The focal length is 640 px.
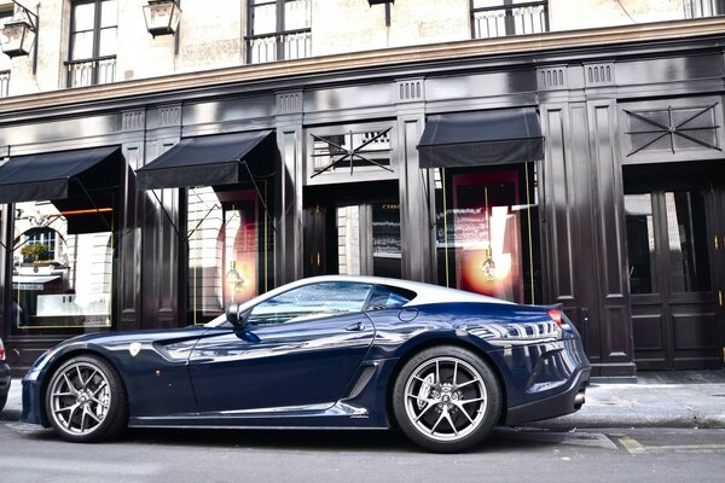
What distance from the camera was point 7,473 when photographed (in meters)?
4.37

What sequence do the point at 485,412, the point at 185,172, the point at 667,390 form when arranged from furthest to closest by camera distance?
the point at 185,172 > the point at 667,390 > the point at 485,412

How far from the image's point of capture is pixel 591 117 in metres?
8.83

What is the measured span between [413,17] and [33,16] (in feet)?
23.1

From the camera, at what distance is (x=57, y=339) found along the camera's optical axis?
10656mm

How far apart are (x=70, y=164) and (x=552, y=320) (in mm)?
8231

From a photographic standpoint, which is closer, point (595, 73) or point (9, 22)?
point (595, 73)

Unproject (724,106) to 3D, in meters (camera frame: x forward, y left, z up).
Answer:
(8.68, -4.89, 1.82)

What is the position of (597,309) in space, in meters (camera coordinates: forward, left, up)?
(8.56, -3.13, -0.91)

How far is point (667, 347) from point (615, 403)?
3.08 m

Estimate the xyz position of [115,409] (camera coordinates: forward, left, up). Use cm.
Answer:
(514, 198, -135)

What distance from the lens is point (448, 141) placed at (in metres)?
8.37

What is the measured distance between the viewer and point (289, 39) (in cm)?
1052

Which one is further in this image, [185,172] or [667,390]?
[185,172]

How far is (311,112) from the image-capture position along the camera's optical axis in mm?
9805

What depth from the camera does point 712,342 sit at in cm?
912

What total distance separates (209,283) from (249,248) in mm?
876

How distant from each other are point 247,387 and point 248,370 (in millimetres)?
128

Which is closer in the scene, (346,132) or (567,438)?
(567,438)

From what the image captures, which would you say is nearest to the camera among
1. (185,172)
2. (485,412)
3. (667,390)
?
(485,412)

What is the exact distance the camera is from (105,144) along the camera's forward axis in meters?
10.7

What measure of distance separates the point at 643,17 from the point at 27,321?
10878mm

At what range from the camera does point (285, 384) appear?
15.9ft
